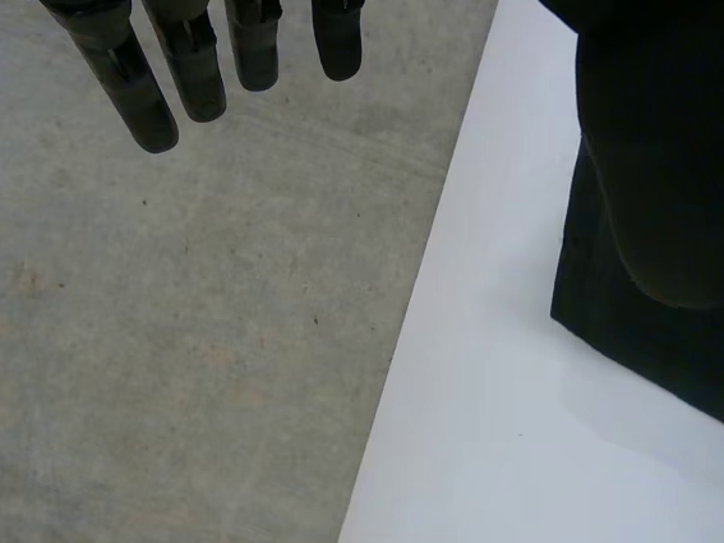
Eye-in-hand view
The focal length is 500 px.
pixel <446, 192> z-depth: 0.58 metres
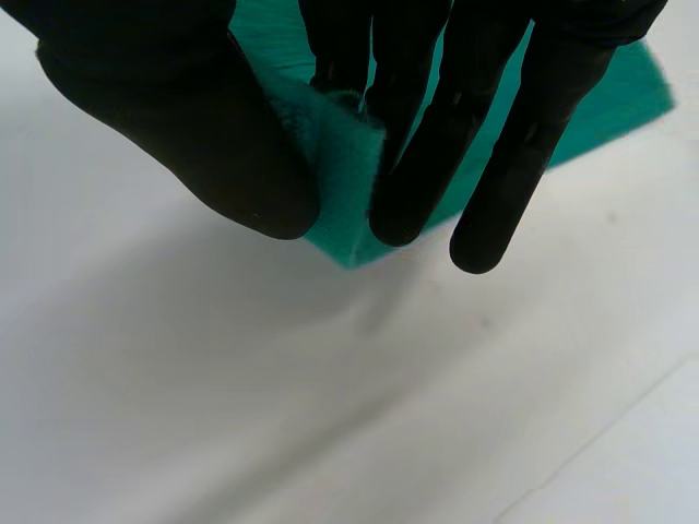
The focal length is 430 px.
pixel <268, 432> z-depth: 0.19 metres
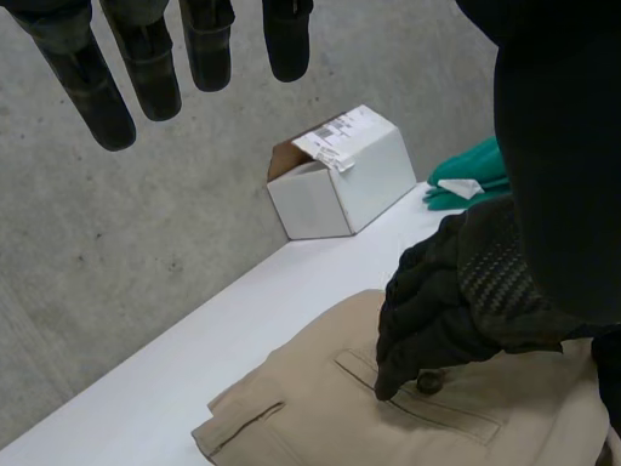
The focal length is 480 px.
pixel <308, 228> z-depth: 0.82 metres
